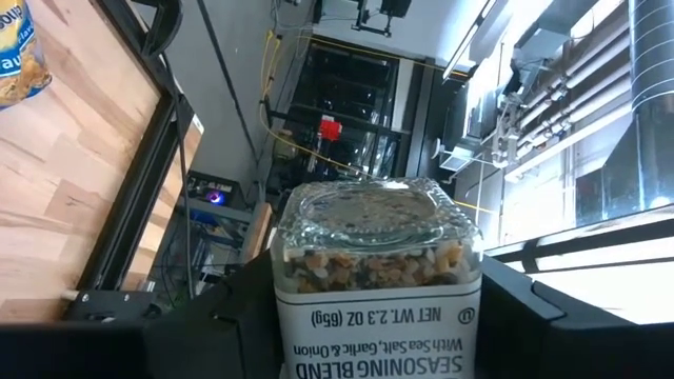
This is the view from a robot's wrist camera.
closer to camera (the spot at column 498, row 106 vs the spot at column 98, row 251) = spot at column 98, row 251
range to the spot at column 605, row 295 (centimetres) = 202
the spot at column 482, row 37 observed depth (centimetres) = 462
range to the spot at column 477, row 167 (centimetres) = 477
